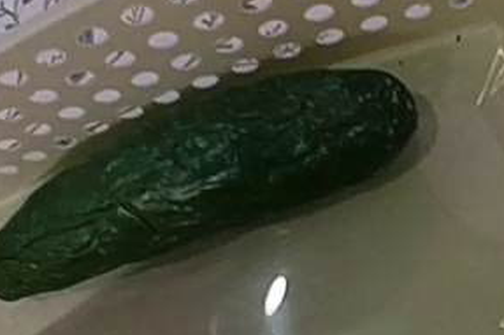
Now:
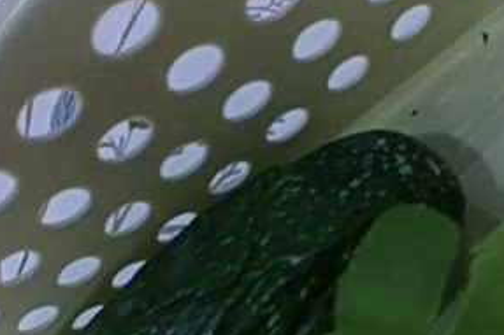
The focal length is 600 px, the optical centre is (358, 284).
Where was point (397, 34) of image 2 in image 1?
[406, 17]
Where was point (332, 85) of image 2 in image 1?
[361, 28]
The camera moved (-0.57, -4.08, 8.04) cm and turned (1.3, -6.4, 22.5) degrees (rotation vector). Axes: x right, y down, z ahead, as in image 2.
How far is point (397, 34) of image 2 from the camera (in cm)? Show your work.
In image 1: (406, 17)
Lens distortion: too large to triangulate
Estimated depth ≈ 10.4 cm
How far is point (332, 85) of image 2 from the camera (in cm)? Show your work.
In image 1: (361, 28)
Lens distortion: too large to triangulate
Estimated depth ≈ 10.6 cm
